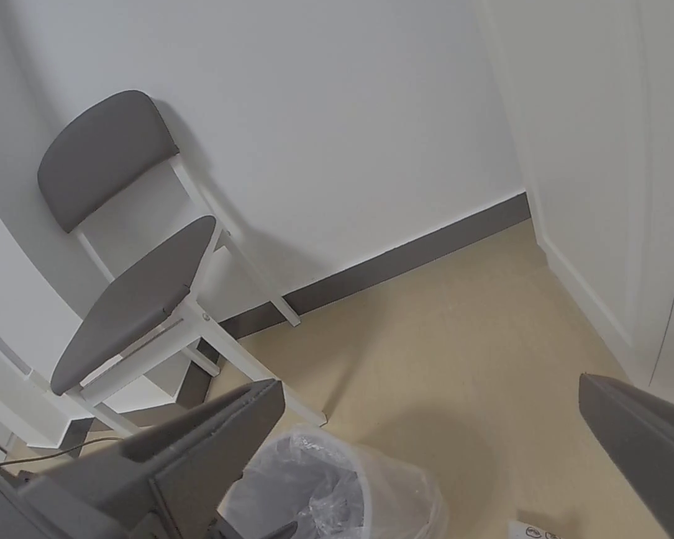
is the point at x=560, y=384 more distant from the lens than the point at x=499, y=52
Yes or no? yes
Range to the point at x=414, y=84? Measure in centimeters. 62.2cm
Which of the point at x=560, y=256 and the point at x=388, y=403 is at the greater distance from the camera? the point at x=388, y=403
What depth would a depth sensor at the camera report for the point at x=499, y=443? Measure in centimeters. 48.2cm
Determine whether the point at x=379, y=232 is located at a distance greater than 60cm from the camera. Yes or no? yes
